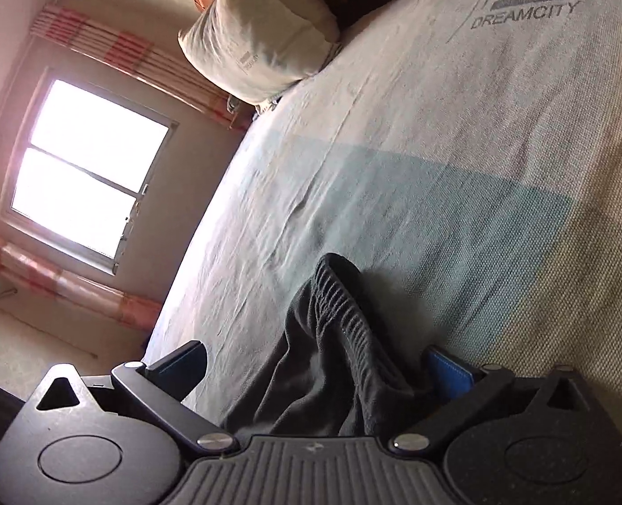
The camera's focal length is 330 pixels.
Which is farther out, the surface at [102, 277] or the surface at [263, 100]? The surface at [102, 277]
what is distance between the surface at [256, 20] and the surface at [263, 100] 0.48m
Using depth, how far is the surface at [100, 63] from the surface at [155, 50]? 0.49m
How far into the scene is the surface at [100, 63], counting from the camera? 1.89m
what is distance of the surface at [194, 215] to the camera 2.57m
